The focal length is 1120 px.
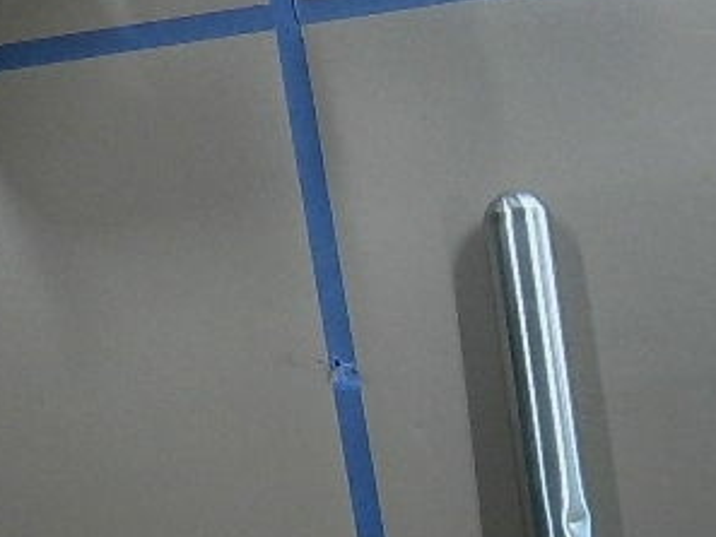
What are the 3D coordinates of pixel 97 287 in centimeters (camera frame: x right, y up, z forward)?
(-9.4, -0.7, 40.9)

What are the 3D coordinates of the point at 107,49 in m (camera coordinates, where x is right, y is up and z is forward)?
(-0.092, 0.080, 0.420)

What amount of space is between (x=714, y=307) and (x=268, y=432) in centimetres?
17.0

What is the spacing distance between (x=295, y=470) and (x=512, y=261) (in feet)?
0.355

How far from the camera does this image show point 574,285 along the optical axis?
1.349 feet

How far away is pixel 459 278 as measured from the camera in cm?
41.1

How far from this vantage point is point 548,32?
0.423 metres

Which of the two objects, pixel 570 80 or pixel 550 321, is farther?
pixel 570 80

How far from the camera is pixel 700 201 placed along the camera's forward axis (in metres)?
0.416

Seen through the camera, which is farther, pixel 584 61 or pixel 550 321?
pixel 584 61

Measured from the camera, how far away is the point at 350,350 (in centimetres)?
40.7

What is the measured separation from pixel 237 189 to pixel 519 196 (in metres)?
0.102

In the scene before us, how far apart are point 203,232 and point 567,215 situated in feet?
0.438

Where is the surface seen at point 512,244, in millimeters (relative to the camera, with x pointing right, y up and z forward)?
(55, 8, 398)

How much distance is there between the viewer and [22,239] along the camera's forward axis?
0.410 metres

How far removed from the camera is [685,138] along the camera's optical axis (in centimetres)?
41.9

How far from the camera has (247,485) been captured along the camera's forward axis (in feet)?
1.312

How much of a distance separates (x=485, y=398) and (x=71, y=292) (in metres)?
0.155

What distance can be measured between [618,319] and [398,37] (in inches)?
5.18

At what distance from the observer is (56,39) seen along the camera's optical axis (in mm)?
420
